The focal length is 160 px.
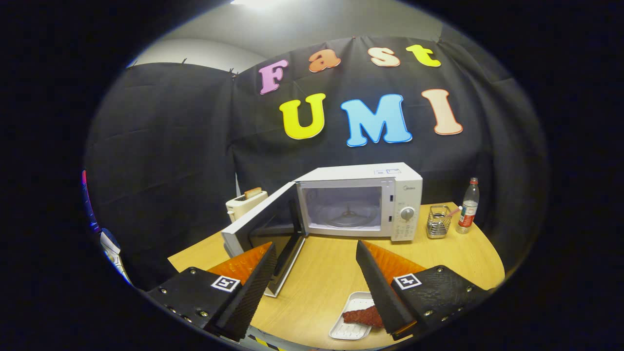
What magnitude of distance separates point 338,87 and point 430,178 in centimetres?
75.6

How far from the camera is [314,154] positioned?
0.916 m

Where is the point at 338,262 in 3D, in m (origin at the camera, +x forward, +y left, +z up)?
(0.412, -0.064, -0.271)

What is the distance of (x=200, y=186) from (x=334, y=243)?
860 mm

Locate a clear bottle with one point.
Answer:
(468, 207)

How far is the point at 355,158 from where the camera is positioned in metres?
0.834

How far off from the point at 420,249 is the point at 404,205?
7.08 inches

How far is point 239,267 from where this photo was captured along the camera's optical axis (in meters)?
0.089

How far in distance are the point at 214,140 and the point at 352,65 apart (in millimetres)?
1045

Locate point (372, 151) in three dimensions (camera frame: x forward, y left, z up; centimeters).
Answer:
(78.8, -29.3, 18.0)

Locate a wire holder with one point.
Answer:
[438, 223]

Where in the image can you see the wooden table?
(332, 273)

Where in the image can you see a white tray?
(350,328)

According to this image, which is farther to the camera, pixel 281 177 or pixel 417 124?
pixel 281 177

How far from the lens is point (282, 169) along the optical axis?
99.6 centimetres

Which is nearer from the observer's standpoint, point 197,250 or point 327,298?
point 327,298

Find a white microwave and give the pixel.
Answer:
(370, 200)

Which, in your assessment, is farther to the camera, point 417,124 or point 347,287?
point 417,124

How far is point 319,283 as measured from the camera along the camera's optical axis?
1.085 feet

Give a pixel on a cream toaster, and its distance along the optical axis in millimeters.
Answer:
[245,202], 625 millimeters

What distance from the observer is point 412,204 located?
38.2 cm

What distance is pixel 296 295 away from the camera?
0.970ft

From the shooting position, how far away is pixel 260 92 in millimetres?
943
